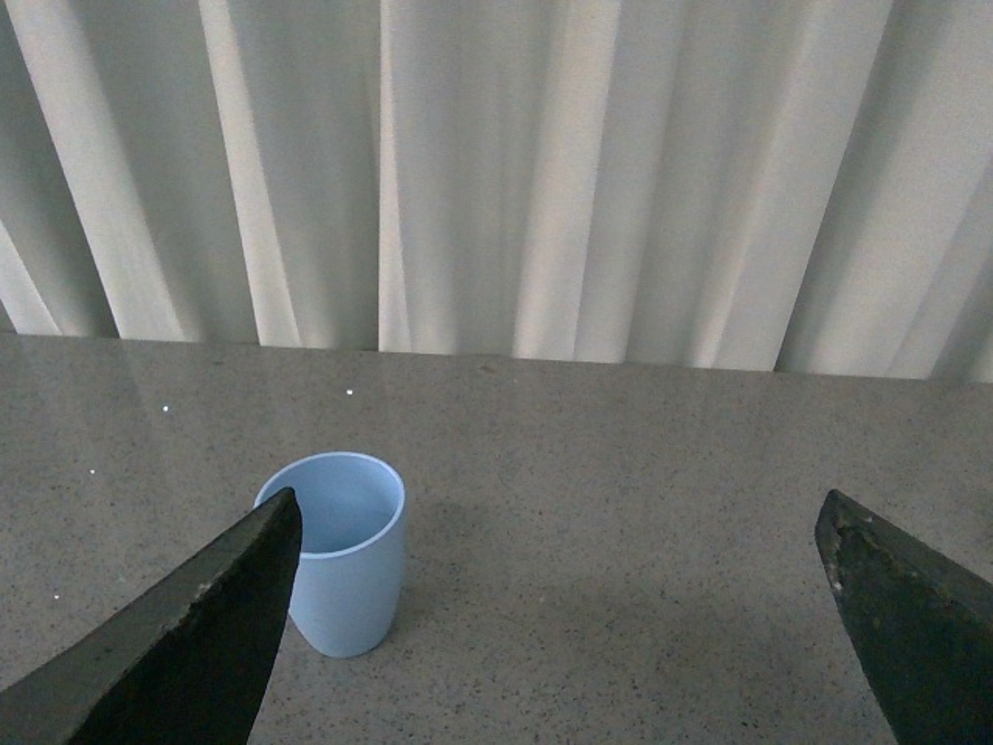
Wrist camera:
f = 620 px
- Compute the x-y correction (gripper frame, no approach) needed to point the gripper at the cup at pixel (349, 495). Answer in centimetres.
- 9.7 centimetres to the left, 18.0 centimetres down.
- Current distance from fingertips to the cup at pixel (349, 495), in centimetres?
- 29.7 centimetres.
